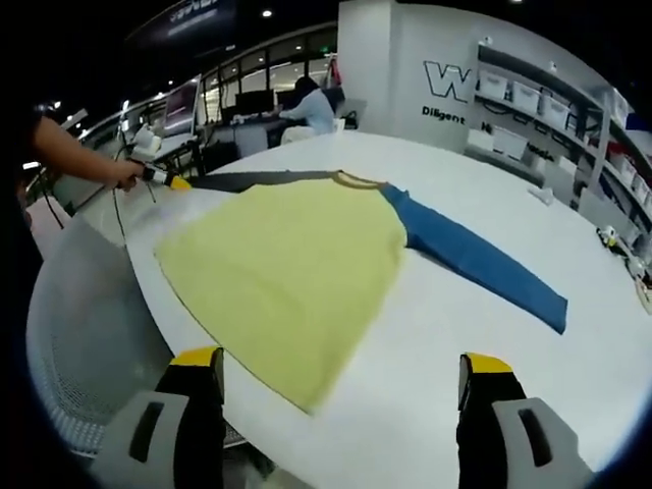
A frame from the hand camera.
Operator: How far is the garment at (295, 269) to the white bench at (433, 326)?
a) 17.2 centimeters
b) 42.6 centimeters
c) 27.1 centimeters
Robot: a
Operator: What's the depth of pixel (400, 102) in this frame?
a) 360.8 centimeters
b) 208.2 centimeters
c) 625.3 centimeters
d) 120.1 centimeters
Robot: b
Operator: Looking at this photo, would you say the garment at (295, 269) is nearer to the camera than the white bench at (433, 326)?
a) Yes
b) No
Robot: b
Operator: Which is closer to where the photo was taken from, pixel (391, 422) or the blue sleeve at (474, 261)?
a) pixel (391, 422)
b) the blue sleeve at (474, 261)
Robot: a
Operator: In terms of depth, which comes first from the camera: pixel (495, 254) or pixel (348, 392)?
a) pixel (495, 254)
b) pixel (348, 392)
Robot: b
